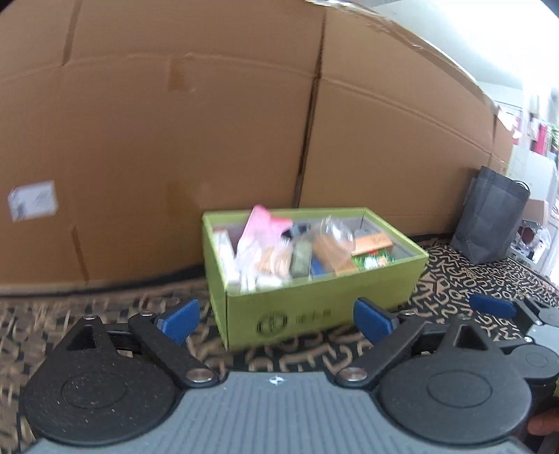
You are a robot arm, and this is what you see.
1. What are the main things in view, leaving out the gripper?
Green box of mixed items, cardboard, patterned cloth, dark grey bag
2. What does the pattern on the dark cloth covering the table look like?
Pale flower or leaf shapes
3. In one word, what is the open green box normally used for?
Storage
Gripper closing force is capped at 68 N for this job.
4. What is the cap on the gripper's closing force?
The closing force is capped at 68 N.
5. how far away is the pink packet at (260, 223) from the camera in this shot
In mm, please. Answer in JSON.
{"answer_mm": 350}
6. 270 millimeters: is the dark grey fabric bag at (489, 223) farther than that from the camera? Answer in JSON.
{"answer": true}
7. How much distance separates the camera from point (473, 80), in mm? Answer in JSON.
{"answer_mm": 439}
